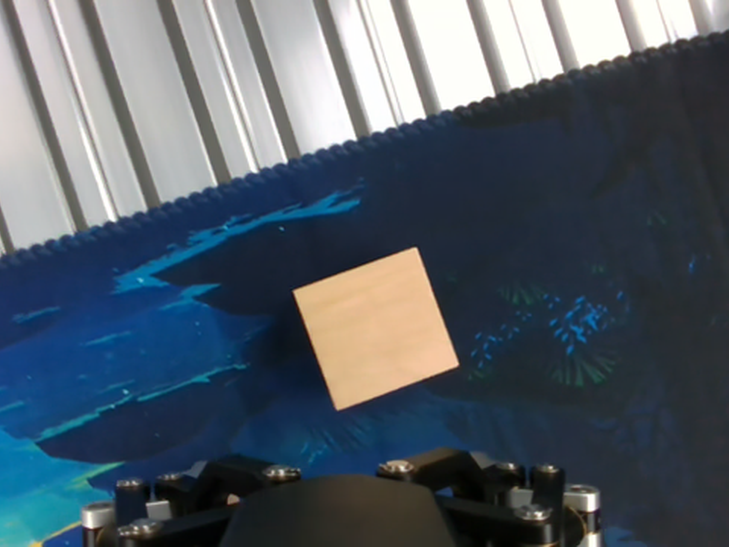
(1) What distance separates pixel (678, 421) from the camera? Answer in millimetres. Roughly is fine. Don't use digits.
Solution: three hundred eighty-eight millimetres
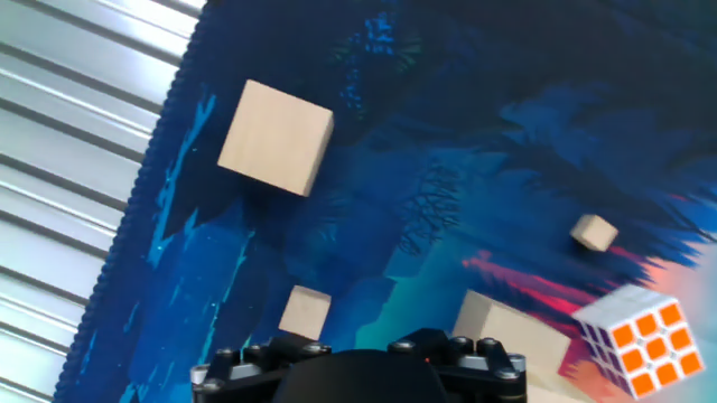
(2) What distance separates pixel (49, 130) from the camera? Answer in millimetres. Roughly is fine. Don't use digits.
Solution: three hundred eighty-nine millimetres
